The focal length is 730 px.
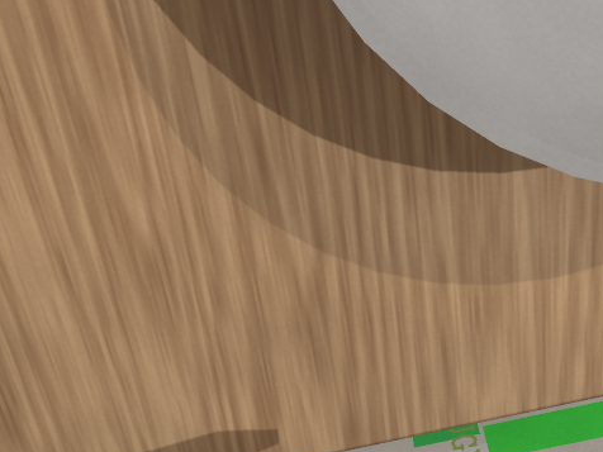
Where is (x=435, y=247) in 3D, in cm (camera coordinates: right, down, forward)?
(2.8, 0.4, 15.1)

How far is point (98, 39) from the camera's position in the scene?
13.6 cm

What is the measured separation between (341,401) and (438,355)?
0.084 ft

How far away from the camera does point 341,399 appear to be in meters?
0.169

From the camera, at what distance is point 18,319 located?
16.3 centimetres

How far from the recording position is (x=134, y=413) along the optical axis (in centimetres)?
17.3

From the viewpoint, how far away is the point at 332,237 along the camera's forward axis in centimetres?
15.1

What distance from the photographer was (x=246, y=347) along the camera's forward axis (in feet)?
0.537

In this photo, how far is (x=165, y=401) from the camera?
17.1 centimetres

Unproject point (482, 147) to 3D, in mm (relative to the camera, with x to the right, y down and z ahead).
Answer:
(35, -15, 141)

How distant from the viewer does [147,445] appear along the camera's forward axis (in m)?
0.177

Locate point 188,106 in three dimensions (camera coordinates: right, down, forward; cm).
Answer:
(-2.2, -2.3, 14.1)

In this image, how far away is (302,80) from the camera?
5.42 inches
